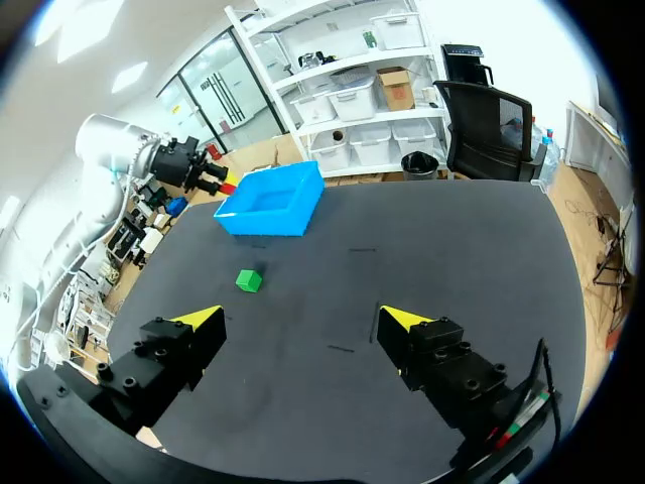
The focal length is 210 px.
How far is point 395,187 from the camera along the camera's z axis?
409 millimetres

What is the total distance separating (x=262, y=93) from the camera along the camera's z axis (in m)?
2.890

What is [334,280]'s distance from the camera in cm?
32.2

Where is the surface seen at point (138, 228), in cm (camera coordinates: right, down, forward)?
(-225.1, -9.2, 212.9)

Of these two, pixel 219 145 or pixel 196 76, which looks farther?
pixel 219 145

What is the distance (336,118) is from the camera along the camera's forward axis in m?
1.325

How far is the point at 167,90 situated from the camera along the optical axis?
2979 mm

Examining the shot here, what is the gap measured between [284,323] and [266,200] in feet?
1.160

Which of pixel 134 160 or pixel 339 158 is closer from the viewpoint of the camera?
pixel 134 160

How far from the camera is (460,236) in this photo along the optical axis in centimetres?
27.6

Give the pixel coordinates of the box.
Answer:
(273, 207)

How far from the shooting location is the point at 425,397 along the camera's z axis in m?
0.159

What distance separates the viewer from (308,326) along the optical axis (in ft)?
0.934

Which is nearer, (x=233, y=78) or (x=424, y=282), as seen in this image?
(x=424, y=282)

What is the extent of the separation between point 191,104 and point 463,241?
187.80 inches

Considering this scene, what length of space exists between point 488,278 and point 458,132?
0.911 m

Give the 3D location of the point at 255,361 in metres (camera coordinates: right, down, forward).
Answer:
(-0.082, 0.188, 0.271)

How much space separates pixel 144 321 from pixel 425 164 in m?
1.611

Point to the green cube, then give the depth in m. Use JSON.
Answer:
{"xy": [249, 281], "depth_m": 0.350}
